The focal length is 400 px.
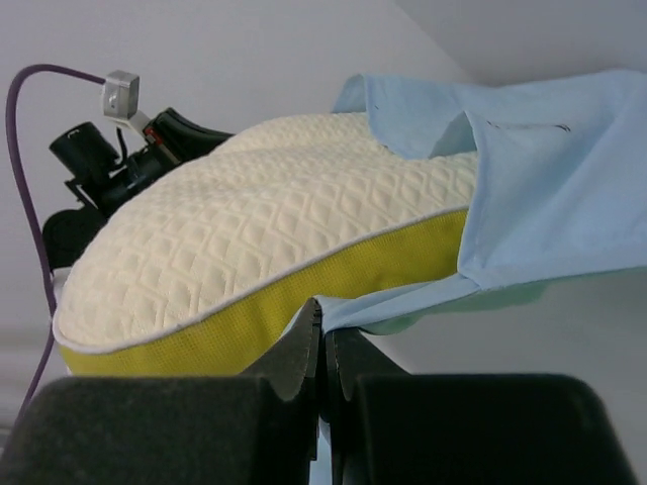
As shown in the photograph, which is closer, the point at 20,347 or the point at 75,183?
the point at 75,183

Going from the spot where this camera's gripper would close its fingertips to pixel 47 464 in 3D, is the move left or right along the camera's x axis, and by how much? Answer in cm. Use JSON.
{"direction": "left", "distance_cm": 1.9}

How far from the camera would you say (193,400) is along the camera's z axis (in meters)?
0.03

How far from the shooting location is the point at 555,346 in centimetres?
46.8

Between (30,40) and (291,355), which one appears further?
(30,40)

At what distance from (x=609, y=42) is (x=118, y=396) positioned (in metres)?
0.75

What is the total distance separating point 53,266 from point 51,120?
355 mm

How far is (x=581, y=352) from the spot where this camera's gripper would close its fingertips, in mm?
432

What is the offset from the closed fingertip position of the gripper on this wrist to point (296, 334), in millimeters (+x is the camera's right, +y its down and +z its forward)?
(-6, 0, -44)

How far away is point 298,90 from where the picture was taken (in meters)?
0.78

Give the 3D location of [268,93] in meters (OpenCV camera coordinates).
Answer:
(-0.111, -0.294, 0.763)

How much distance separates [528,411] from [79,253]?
49.9 cm

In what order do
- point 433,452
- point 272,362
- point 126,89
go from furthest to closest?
1. point 126,89
2. point 272,362
3. point 433,452

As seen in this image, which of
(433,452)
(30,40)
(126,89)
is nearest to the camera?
(433,452)

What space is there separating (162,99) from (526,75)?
68.0 cm

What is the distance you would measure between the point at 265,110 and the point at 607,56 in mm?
572

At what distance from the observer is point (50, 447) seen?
0.100 feet

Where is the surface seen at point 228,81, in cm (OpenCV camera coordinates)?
(-18.0, -30.6, 73.3)

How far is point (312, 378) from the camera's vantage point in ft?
0.25

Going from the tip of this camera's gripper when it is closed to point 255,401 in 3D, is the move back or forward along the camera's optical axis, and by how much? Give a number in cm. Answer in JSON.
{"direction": "back", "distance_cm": 11.4}

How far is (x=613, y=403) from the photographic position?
1.403 ft

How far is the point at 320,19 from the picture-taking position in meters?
0.75

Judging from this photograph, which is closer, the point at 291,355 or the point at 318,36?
the point at 291,355

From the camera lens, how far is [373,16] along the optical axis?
787 millimetres

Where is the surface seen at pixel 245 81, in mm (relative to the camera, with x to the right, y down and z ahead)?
(-152, -310, 743)

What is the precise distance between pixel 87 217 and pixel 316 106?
19.87 inches

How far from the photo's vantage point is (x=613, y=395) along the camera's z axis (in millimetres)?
428
